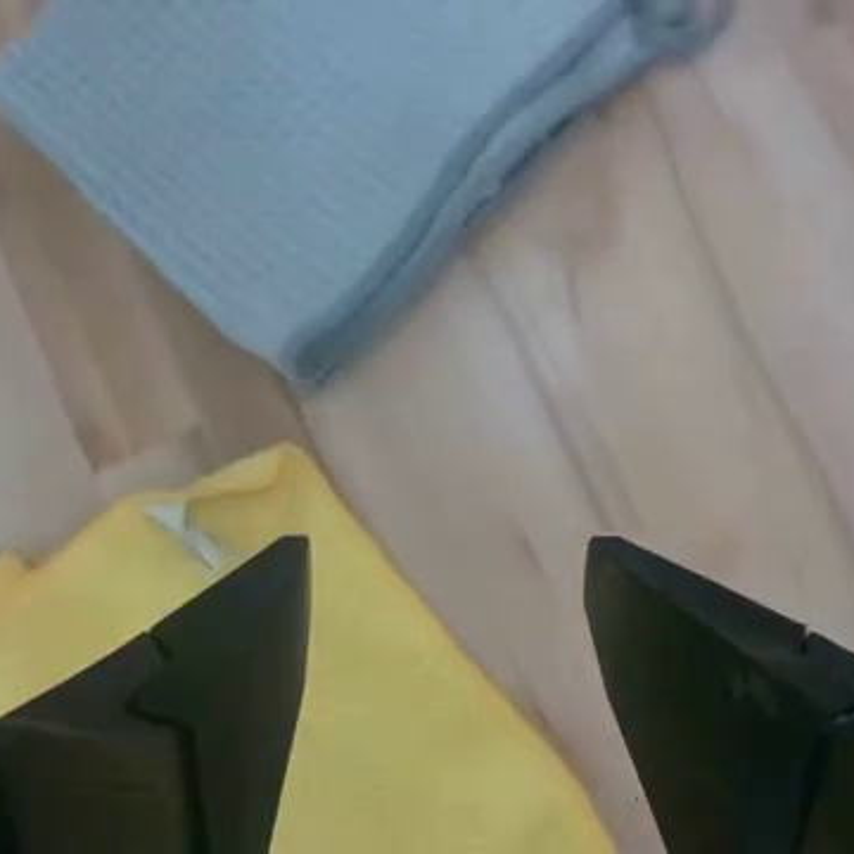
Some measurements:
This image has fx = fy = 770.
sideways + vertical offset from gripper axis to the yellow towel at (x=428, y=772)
right by 0.7 centimeters, down by 13.9 centimeters

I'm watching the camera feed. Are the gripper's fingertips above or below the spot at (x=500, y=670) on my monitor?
above

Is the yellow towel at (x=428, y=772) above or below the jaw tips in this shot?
below

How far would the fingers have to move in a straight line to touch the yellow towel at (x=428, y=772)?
17.3 centimeters

